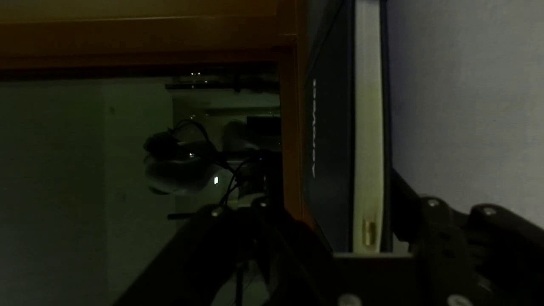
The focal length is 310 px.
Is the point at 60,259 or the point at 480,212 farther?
the point at 60,259

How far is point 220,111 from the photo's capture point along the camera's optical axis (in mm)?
4366

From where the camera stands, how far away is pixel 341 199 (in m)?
0.144

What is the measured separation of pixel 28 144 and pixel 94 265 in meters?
1.556

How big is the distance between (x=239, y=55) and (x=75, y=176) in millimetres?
3568

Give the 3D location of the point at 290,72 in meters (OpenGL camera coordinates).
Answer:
(0.020, 0.103, -0.396)

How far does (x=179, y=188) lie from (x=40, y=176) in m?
2.110

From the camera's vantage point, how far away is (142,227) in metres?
3.855

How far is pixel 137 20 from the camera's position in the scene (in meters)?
0.307

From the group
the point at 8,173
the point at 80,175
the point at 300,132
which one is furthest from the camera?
the point at 80,175

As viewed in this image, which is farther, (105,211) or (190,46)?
(105,211)

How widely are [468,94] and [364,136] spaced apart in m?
0.133

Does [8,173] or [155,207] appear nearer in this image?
[8,173]

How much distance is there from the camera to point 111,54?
402mm

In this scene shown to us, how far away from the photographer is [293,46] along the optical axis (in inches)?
15.00

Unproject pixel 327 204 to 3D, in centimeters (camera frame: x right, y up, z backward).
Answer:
(3.1, -2.9, -17.7)

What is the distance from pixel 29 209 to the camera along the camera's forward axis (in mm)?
2741

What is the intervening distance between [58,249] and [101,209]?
0.707 meters

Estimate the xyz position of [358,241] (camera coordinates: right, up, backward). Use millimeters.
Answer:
(35, -36, -129)

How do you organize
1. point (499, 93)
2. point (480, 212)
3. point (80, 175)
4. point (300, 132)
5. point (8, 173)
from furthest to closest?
1. point (80, 175)
2. point (8, 173)
3. point (300, 132)
4. point (499, 93)
5. point (480, 212)

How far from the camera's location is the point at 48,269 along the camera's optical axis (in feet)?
9.614

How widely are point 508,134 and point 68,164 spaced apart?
3.762m

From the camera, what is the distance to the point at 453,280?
0.076m
